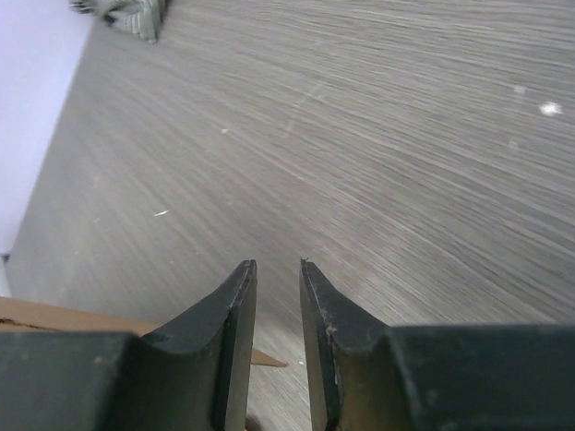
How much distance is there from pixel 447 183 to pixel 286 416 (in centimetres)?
19.9

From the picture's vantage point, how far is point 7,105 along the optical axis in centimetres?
64.9

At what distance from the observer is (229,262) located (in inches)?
12.78

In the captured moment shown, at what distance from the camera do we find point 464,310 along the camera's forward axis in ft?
0.666

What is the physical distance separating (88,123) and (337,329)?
0.619 meters

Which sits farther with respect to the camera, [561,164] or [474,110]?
[474,110]

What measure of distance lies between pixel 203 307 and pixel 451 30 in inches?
9.28

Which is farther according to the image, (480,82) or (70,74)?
(70,74)

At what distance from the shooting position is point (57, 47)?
0.656m

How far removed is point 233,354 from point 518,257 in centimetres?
17.2

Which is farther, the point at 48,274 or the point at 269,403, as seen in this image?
the point at 48,274

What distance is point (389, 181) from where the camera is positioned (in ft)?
0.798

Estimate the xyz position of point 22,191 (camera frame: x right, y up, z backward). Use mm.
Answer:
(-546, 50, -730)

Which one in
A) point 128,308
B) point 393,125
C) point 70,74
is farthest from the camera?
point 70,74

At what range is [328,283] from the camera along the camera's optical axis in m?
0.114

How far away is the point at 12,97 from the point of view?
0.647 m

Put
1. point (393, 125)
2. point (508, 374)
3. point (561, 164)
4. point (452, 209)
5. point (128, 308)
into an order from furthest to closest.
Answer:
point (128, 308) > point (393, 125) > point (452, 209) > point (561, 164) > point (508, 374)

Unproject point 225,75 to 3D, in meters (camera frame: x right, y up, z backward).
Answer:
(-0.063, 0.143, -0.371)

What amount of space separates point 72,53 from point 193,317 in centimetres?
77.5

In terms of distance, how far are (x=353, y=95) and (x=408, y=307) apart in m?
0.156

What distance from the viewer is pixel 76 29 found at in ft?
2.170

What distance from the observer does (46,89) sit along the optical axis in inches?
26.54

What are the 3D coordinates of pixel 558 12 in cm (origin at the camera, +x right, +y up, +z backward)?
(14.6, 10.9, -19.9)
